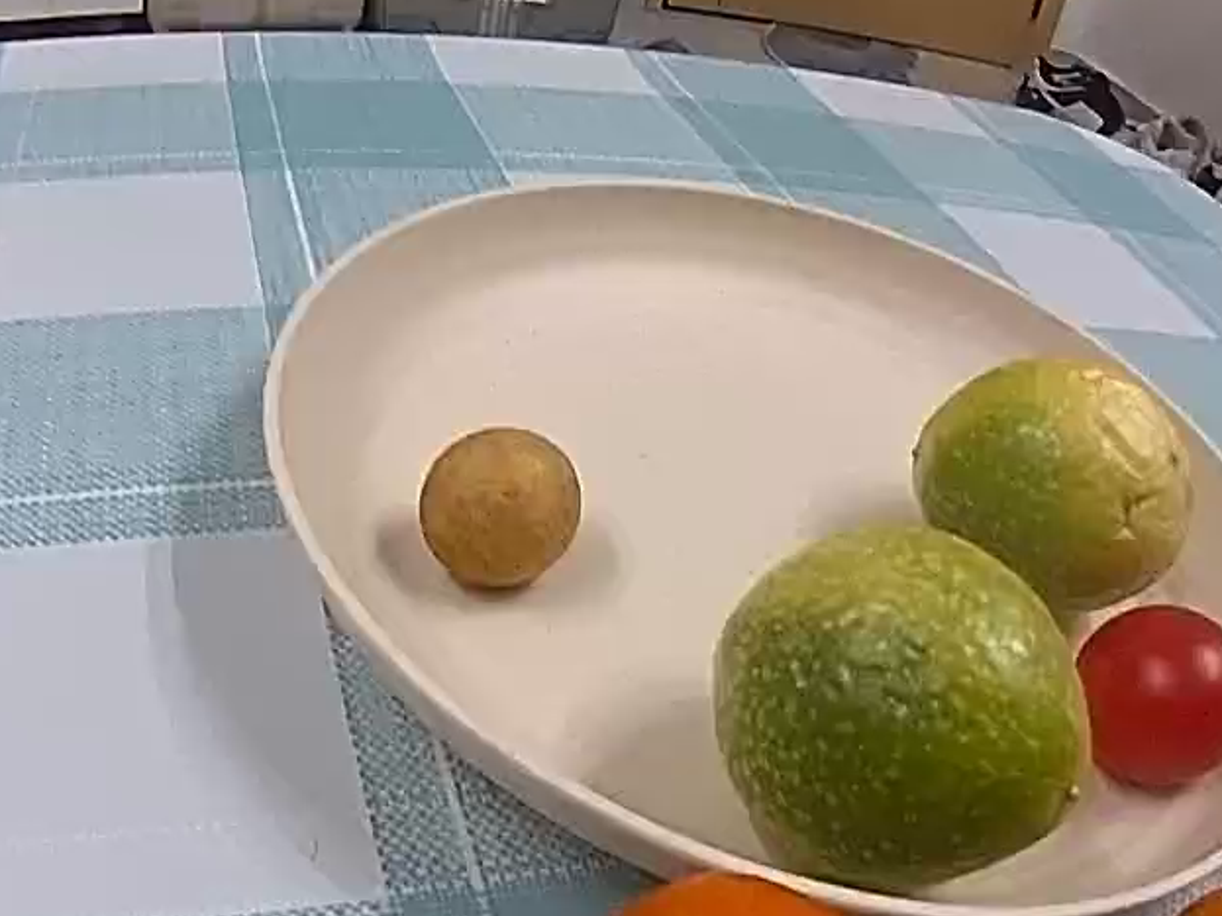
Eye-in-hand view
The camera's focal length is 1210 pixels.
Which one, the red tomato located at (1160, 671) or the small brown longan located at (497, 510), is not the leftmost of the two? The red tomato
Which has fewer pixel columns between it and the image's left edge: the red tomato located at (1160, 671) or the small brown longan located at (497, 510)? The small brown longan
